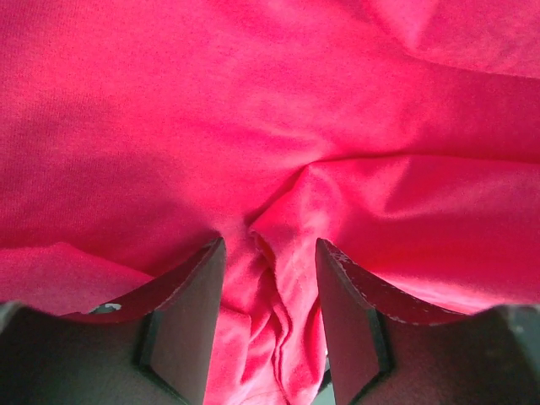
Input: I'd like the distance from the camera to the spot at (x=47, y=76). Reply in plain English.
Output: The depth is 3.5 inches.
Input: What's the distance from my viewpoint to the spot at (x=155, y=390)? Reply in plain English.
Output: 2.8 inches.
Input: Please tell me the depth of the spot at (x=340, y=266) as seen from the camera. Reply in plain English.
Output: Approximately 4.2 inches.
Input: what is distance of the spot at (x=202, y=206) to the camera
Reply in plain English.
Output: Close to 5.3 inches.
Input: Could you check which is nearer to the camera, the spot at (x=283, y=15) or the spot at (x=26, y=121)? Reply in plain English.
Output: The spot at (x=26, y=121) is closer.
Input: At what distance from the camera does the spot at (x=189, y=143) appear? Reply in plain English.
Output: That's 4.8 inches.
